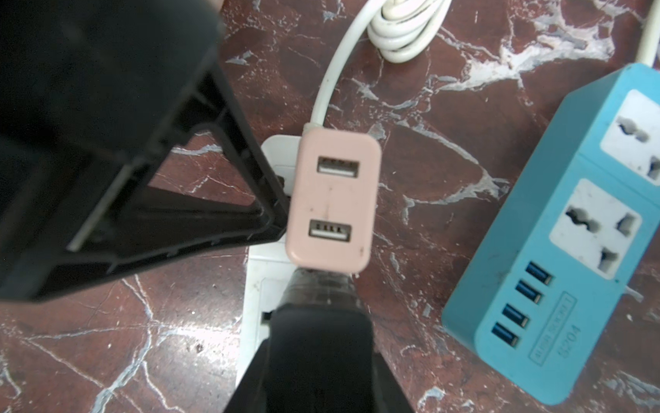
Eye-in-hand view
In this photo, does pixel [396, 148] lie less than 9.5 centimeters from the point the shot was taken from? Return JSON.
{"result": false}
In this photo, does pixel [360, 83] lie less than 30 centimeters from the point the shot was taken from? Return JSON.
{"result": true}
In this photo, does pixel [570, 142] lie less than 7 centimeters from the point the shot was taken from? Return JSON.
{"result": false}
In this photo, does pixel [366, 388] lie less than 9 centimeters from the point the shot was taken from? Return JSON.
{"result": true}
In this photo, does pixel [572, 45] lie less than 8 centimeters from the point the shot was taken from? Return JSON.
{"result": false}
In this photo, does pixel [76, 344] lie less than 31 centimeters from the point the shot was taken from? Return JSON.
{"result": true}
